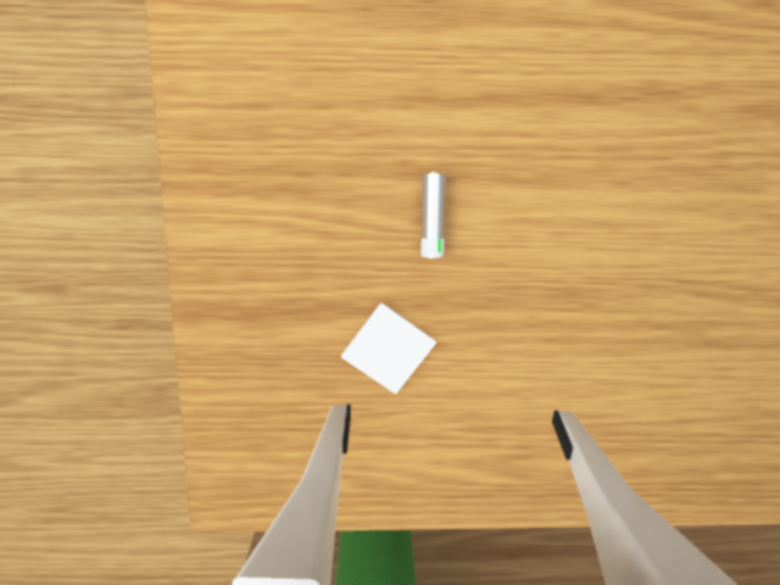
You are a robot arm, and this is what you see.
Straight-line range from the fingertips to the battery: 28.2 centimetres.
I need to move sideways to line up with the spot at pixel (211, 518), and the move is 18.3 centimetres to the left.
The distance from the fingertips to the tile is 30.2 centimetres.
The horizontal offset in the image from the tool tip to the spot at pixel (293, 427) is 10.5 centimetres to the left.
In the gripper frame, the vertical correction needed to align with the spot at pixel (211, 518) is 31.2 centimetres down.
To bring the tool in line with the spot at pixel (193, 523), nudge it left.
